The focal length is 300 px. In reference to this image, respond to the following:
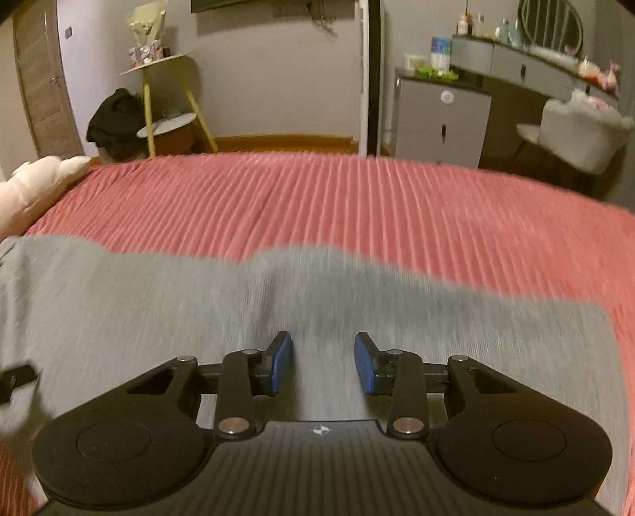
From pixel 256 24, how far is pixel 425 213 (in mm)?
1780

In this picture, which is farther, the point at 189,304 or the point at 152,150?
the point at 152,150

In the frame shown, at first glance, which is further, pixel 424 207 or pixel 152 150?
pixel 152 150

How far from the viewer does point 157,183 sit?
37.8 centimetres

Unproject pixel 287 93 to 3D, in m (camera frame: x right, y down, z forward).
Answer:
(-0.226, -1.081, 1.571)

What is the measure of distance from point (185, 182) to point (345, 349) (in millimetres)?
349

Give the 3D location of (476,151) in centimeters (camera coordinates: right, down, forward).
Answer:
(69.3, -54.5, 114.9)

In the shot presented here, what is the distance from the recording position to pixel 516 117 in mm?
1003

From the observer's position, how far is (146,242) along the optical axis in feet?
0.918

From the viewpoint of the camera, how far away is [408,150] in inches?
48.76

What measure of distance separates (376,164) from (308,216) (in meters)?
0.153

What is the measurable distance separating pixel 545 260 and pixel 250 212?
0.316 metres

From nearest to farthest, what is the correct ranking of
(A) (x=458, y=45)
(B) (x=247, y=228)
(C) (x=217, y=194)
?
(B) (x=247, y=228), (C) (x=217, y=194), (A) (x=458, y=45)

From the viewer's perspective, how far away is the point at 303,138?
5.734ft

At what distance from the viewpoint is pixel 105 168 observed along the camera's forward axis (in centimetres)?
45.5

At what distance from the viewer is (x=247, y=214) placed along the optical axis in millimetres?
298

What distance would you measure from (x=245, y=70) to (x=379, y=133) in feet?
3.117

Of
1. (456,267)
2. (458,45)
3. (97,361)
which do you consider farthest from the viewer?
(458,45)

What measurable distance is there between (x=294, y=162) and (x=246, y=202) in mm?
113

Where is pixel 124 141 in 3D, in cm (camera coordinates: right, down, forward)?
(-129.1, -82.9, 144.7)

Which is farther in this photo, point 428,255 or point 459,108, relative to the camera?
point 459,108

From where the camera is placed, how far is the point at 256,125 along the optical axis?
68.28 inches

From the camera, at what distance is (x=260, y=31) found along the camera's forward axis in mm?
1301
